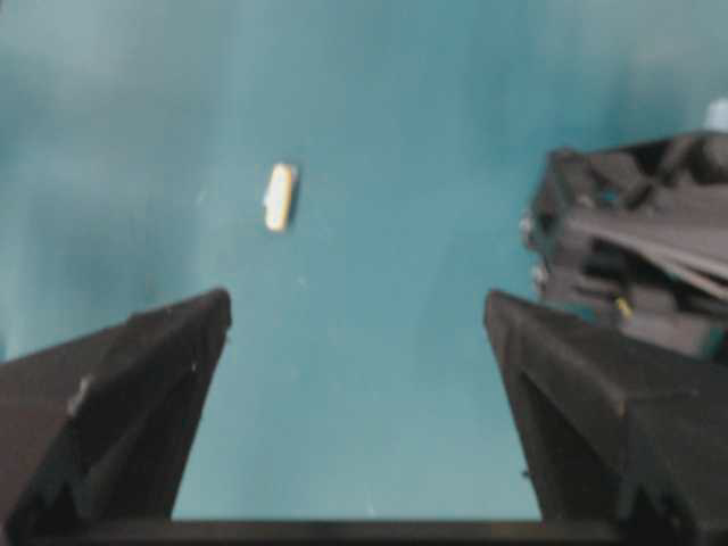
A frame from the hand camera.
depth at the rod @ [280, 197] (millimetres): 310
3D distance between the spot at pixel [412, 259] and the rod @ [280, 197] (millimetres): 62
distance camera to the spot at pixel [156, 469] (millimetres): 131
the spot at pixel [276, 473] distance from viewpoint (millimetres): 320
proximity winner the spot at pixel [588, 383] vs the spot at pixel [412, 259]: spot at pixel [588, 383]
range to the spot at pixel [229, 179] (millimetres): 316
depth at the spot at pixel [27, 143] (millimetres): 314
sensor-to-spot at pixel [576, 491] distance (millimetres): 118
